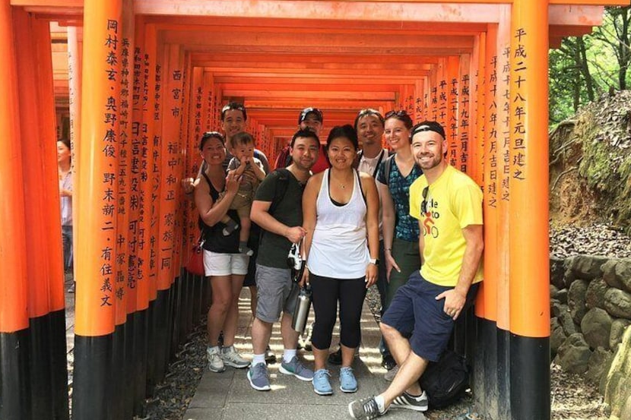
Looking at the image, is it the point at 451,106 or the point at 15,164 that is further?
the point at 451,106

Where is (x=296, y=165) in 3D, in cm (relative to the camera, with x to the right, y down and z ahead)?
(-16, -35, 386)

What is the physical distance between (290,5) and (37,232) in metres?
2.13

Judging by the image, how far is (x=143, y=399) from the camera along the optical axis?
136 inches

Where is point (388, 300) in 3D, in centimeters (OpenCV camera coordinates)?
(62, 76, 406)

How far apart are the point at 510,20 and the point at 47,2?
282 cm

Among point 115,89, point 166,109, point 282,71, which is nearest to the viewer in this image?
point 115,89

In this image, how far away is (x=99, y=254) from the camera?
269cm

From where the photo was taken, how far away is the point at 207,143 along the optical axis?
406cm

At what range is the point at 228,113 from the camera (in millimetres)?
4961

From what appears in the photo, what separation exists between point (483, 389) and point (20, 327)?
3053 mm

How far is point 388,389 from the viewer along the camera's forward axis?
3.38 meters

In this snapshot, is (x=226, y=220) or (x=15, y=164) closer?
(x=15, y=164)

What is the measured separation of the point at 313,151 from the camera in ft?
12.4

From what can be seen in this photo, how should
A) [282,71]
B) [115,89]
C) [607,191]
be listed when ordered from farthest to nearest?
[607,191]
[282,71]
[115,89]

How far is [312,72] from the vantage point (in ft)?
16.7

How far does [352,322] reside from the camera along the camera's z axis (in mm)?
3697

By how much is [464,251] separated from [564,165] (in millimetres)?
5586

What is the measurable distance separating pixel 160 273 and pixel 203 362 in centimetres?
107

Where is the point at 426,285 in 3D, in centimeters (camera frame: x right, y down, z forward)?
(77, 52, 331)

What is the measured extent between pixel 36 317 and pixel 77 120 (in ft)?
5.67

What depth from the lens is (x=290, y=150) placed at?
13.2 ft
